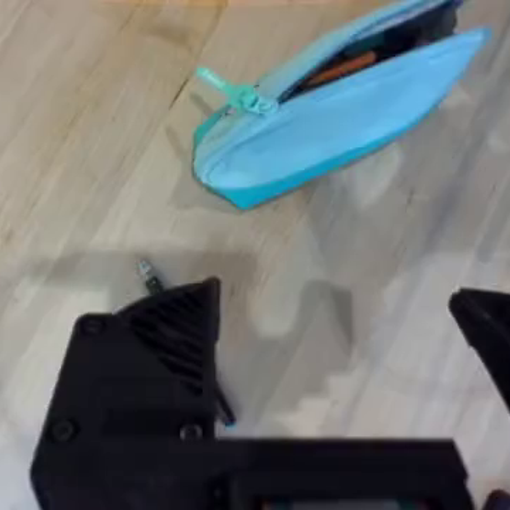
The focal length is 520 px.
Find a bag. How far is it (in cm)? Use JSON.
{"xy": [353, 92], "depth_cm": 33.9}
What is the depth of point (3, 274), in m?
0.388
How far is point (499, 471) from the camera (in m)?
0.422
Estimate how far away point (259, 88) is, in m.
0.350
